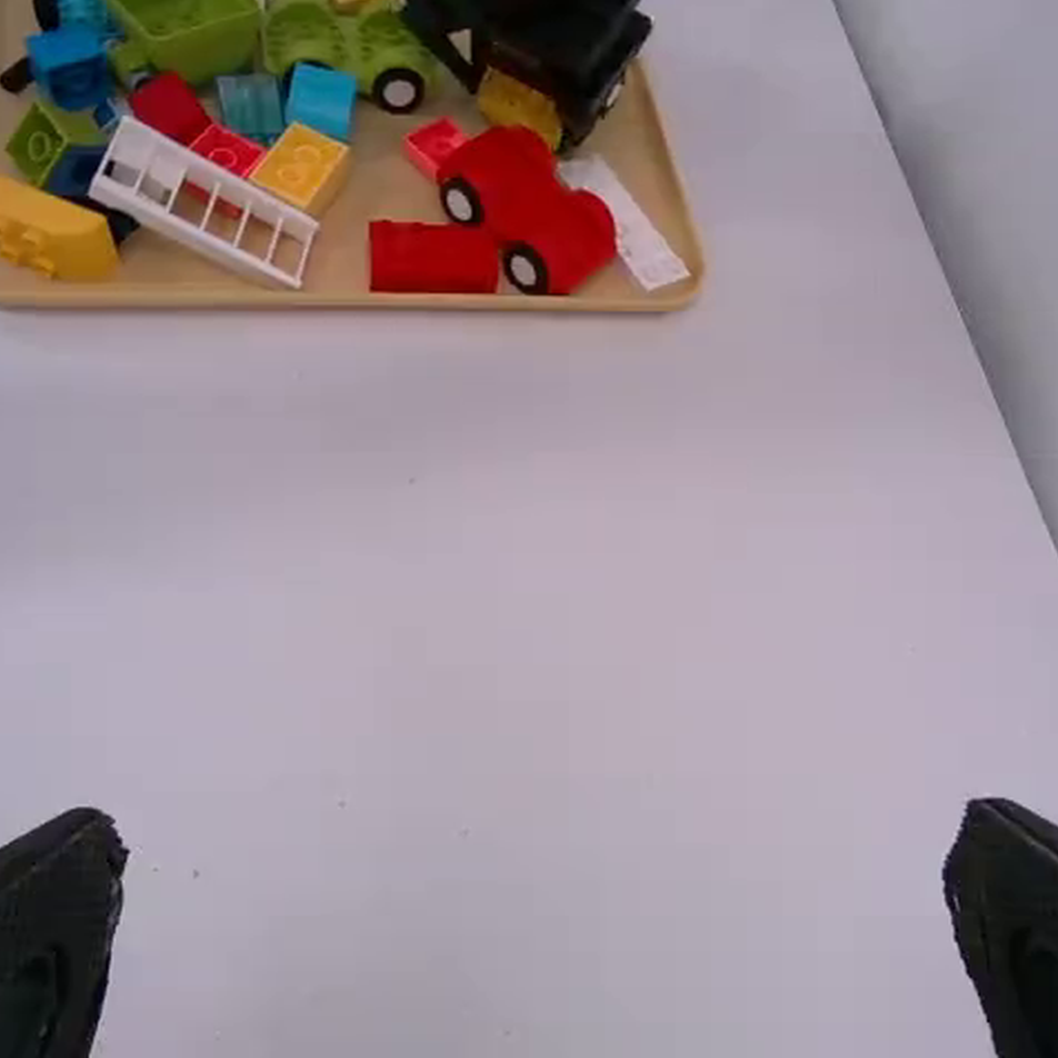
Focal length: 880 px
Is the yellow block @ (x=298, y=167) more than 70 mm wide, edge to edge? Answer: no
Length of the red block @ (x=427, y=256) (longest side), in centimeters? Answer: About 6.3 cm, I think.
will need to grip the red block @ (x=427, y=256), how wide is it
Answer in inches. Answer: Roughly 1.3 in.
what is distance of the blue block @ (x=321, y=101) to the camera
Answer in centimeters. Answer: Around 45.1 cm.
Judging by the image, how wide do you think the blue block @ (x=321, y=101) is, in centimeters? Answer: I'd put it at 3.4 cm.
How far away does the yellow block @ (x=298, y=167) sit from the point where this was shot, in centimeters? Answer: That's 43.4 cm.
